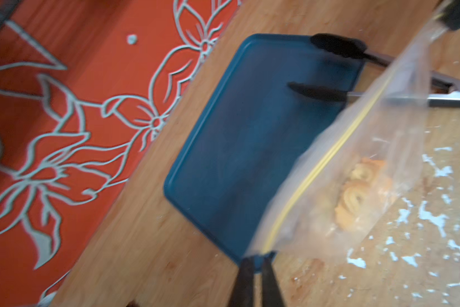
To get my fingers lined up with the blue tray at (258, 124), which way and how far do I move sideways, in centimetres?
0.3 centimeters to the right
